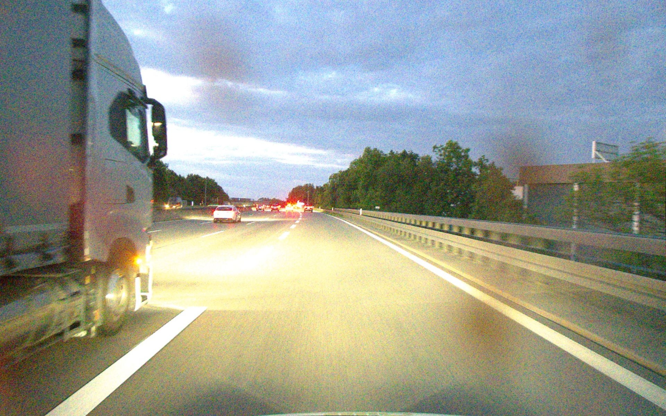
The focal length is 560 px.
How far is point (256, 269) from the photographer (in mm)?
13477

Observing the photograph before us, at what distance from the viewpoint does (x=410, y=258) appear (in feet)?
54.9

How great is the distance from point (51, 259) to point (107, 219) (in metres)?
1.35

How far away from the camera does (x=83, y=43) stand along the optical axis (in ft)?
18.0

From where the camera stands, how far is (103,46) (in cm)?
612

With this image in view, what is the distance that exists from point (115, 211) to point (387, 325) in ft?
11.8

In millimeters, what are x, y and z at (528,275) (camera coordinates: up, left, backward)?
(-1448, -4052, -11972)

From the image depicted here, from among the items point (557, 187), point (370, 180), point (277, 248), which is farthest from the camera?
point (370, 180)

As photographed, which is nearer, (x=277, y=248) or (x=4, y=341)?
(x=4, y=341)

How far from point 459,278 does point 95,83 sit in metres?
8.63

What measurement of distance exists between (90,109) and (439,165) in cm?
6628

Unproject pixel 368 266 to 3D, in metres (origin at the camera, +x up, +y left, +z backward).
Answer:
(-1.52, -0.78, -14.57)

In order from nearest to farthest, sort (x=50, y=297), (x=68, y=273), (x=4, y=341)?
1. (x=4, y=341)
2. (x=50, y=297)
3. (x=68, y=273)

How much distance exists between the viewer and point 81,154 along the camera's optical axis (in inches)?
212

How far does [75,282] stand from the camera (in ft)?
17.9

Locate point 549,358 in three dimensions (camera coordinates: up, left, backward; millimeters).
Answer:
(-1504, -2163, -5747)

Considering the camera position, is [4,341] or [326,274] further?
[326,274]

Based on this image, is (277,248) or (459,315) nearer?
(459,315)

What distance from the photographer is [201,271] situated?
42.6 ft

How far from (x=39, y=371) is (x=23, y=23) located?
9.18ft

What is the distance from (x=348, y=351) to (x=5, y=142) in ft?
12.2

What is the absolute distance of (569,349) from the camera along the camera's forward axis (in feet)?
20.0

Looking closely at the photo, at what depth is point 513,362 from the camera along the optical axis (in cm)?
563
